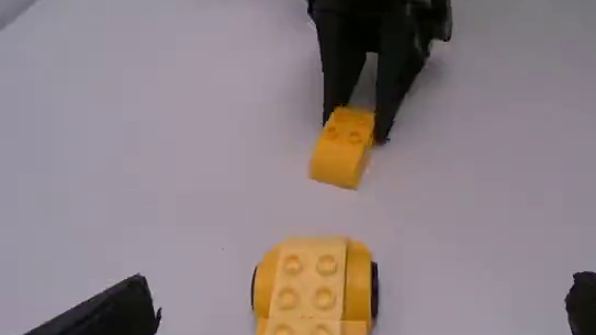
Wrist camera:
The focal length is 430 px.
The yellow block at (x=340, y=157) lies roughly 0.178 metres from the fingertips.
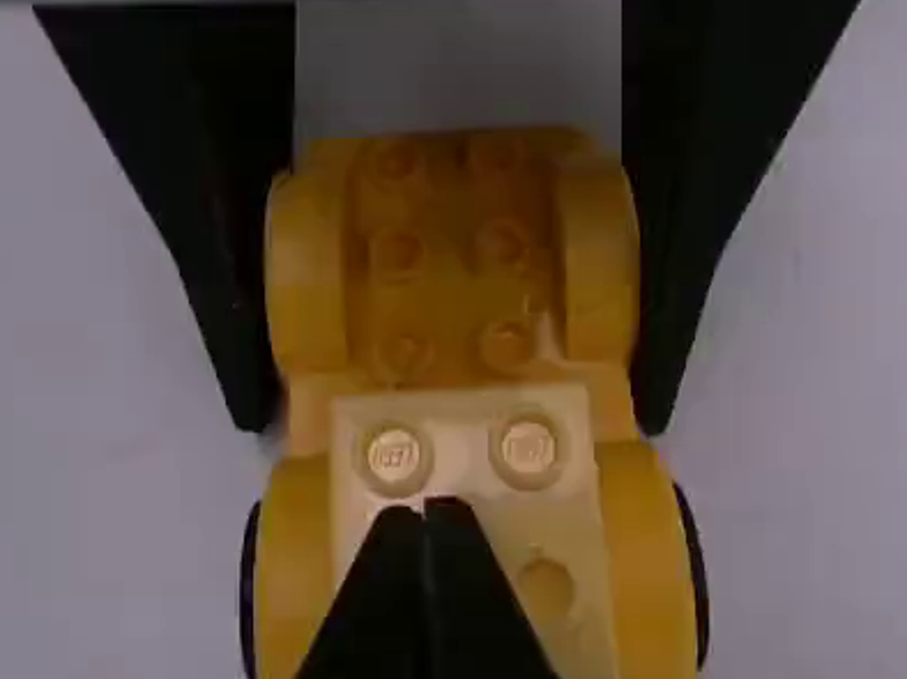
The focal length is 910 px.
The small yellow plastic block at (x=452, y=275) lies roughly 0.047 metres from the fingertips.
